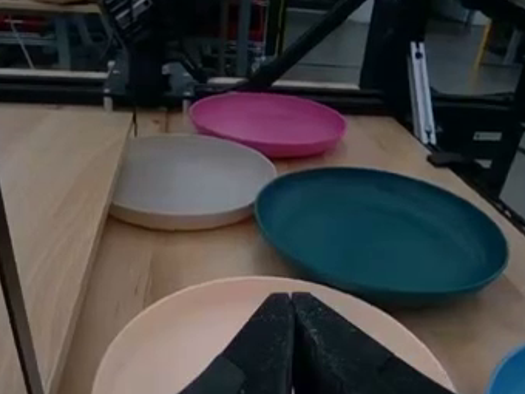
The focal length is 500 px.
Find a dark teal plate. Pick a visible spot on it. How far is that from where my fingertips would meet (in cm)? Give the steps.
Where the fingertips would meet: pixel (298, 320), depth ≈ 11.0 cm
Dark teal plate: pixel (380, 235), depth ≈ 45.2 cm
Ahead = object depth - fingertip depth = 45.2 - 11.0 = 34.2 cm
Right of the fingertips ≈ 10.6 cm
Down from the fingertips ≈ -1.7 cm
Distance = √(ahead² + right² + down²) = √(34.2² + 10.6² + (-1.7)²) = 35.8 cm
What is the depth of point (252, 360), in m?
0.072
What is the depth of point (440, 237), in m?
0.451
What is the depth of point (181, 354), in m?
0.305
